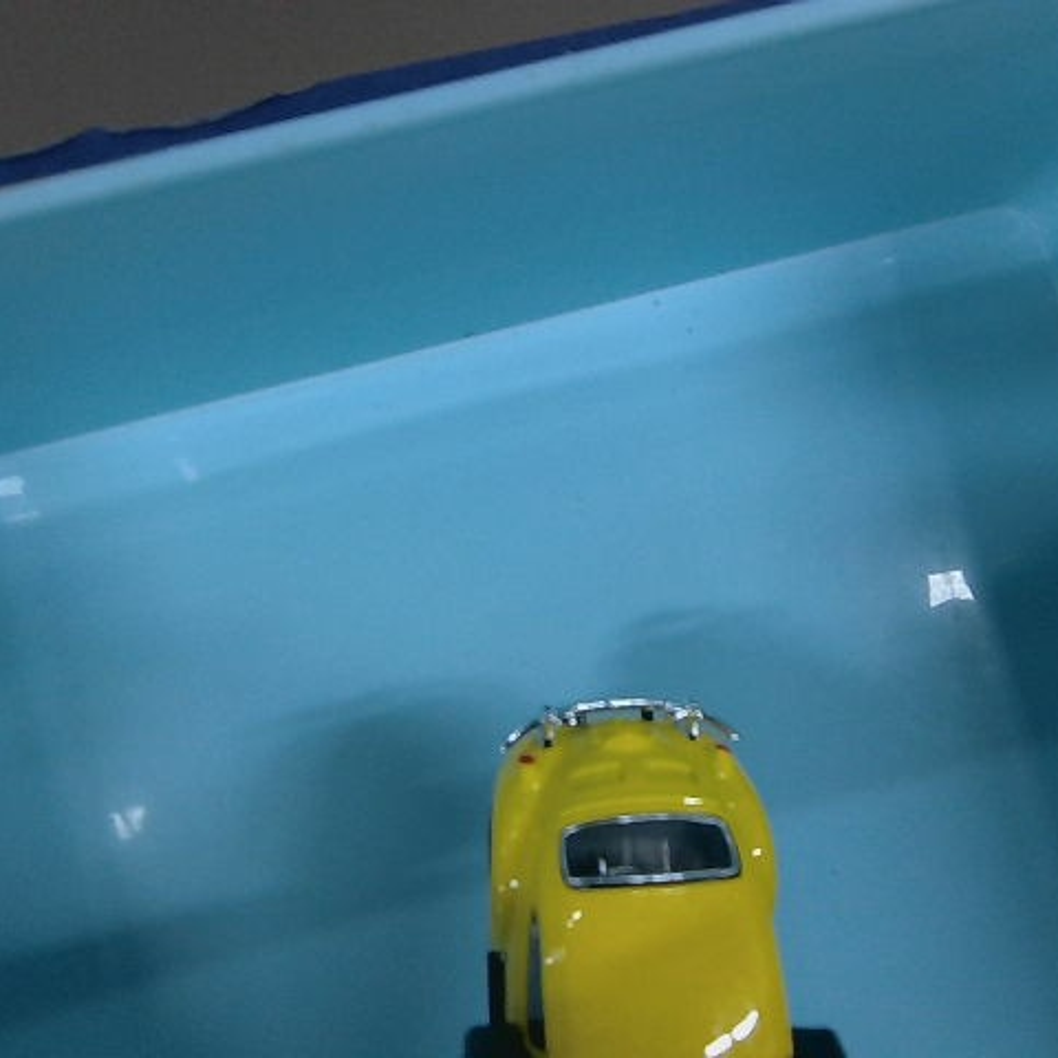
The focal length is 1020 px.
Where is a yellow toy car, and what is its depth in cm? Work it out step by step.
Pixel: (633, 948)
Opposite edges: (492, 878), (774, 878)
Size in the image = 774 - 492 = 282 px
Physical size ≈ 4.1 cm
Distance from the camera = focal length · physical size / size in the image = 1020 · 4.1 / 282 = 14.8 cm
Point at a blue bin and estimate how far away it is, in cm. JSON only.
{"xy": [785, 364], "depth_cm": 25.2}
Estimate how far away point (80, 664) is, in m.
0.240
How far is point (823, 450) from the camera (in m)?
0.251
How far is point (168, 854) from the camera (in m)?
0.237
